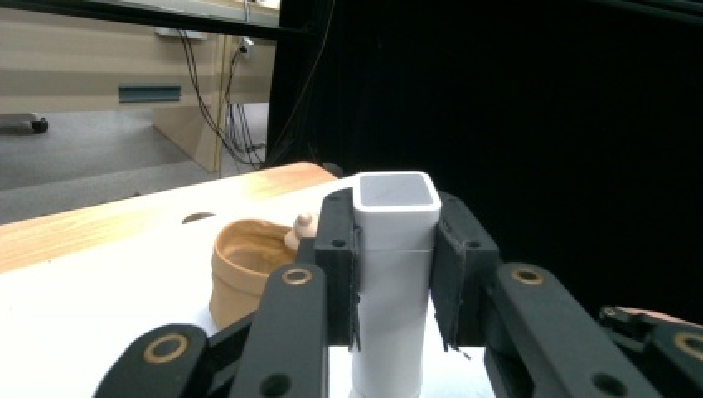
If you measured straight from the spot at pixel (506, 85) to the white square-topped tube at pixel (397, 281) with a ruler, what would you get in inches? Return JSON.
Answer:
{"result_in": 43.5}
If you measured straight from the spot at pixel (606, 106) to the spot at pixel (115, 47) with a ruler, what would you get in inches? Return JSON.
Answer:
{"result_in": 57.1}
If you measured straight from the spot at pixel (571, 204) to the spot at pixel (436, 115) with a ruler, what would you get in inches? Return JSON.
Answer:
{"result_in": 19.8}
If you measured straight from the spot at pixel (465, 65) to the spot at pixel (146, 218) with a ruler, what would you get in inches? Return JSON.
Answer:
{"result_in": 40.5}
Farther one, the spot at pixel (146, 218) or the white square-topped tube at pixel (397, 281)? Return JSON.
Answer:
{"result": "spot at pixel (146, 218)"}
